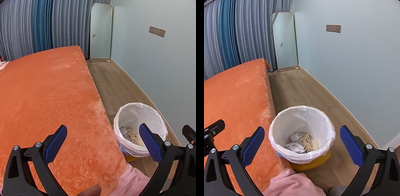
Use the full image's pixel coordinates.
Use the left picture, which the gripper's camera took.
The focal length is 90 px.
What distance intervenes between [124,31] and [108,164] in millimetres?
1775

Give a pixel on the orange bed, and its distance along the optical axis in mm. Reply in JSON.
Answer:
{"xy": [41, 98], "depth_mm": 454}

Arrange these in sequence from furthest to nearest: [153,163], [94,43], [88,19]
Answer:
1. [94,43]
2. [88,19]
3. [153,163]

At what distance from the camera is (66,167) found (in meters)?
0.229

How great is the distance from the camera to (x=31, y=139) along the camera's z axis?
28.2cm

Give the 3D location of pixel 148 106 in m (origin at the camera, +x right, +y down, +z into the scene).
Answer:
(0.250, 0.043, 0.413)

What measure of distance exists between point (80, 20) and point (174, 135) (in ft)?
7.739

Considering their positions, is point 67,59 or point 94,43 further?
point 94,43

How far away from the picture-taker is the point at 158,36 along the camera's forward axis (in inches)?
27.81

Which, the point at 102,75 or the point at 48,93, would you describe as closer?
the point at 48,93

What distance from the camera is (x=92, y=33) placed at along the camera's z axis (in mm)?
1607

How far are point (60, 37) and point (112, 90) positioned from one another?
1.466m

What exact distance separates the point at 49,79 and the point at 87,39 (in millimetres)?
1532

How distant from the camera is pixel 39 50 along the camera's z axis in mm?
1466

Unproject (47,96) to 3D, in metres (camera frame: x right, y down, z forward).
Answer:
(-0.282, -0.009, 0.466)

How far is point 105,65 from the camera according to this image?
186.9 centimetres

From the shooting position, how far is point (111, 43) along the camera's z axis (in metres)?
1.841

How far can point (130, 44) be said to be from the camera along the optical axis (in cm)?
124.8
